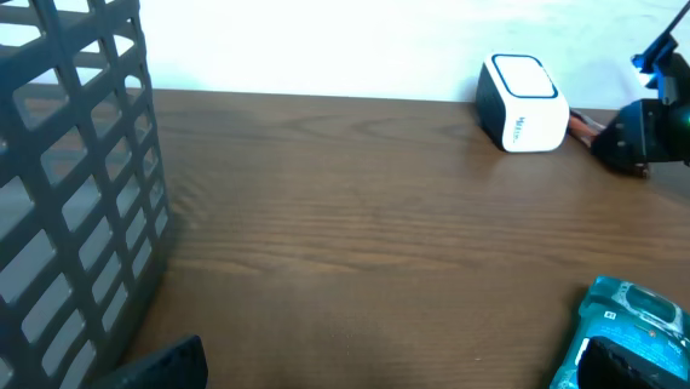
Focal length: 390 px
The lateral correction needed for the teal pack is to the right.
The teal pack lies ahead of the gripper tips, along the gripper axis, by 12.9 centimetres.
